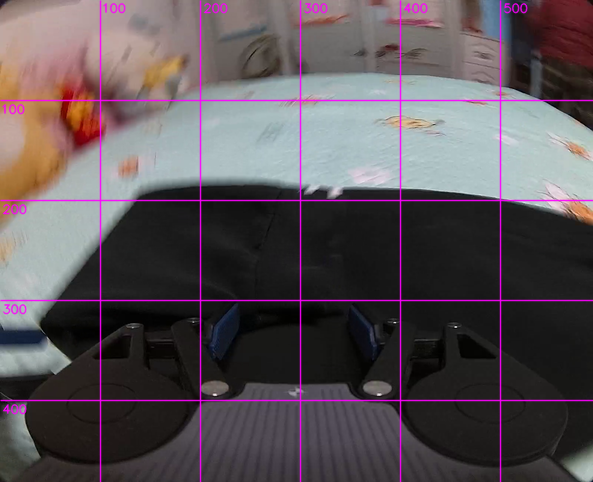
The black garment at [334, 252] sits 15.7 centimeters from the camera.
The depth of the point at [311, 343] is 12.6 centimeters.
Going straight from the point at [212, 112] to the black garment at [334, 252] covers 75.4 centimeters.
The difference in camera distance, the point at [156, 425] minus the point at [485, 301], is -8.1 centimeters.
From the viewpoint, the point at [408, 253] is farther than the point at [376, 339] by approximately 5.9 centimeters.
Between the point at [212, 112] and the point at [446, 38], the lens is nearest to the point at [212, 112].
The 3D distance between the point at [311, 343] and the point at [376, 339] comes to 4.2 centimeters.
